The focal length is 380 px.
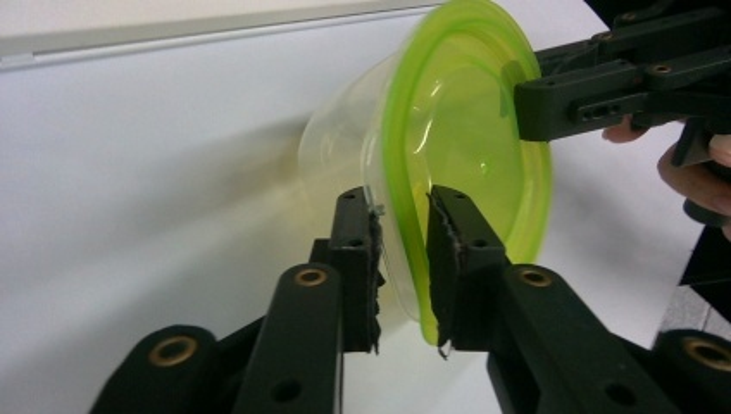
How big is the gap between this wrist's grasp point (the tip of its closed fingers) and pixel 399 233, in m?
0.013

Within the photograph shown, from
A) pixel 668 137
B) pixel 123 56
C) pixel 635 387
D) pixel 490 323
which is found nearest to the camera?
pixel 635 387

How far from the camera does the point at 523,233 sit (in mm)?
172

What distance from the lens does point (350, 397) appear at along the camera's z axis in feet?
0.460

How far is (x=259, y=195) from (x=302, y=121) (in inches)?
1.94

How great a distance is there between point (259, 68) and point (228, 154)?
0.187 ft

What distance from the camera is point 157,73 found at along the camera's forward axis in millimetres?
167

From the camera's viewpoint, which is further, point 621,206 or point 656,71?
point 621,206

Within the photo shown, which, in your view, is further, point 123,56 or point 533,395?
point 123,56

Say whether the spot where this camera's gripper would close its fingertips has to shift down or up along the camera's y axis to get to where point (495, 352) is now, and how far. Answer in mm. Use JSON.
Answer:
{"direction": "down", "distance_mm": 22}

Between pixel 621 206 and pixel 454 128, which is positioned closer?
pixel 454 128

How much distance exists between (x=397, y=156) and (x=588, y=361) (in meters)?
0.061

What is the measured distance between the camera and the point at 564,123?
0.447 ft

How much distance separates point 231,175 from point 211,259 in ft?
0.126

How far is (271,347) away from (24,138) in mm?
142

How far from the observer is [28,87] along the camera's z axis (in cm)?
14.1

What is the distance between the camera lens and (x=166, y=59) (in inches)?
6.77

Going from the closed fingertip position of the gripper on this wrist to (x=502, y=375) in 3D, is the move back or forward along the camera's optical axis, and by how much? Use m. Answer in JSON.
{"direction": "back", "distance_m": 0.042}

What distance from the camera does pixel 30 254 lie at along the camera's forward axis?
119 millimetres

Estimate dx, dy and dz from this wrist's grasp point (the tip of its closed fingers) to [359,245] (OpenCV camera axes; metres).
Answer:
(-0.011, 0.001, -0.036)

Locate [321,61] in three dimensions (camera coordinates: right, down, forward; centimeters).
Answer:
(-2.5, -8.4, 21.5)

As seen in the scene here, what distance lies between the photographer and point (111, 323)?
4.72 inches

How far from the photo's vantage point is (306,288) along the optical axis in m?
0.067

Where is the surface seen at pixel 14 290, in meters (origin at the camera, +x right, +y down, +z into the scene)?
(-0.107, 0.025, 0.114)

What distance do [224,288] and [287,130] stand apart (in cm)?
8.2

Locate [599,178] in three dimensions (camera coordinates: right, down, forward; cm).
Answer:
(17.9, -2.2, 28.6)

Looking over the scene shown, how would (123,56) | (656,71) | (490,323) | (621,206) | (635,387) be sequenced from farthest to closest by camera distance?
1. (621,206)
2. (123,56)
3. (656,71)
4. (490,323)
5. (635,387)
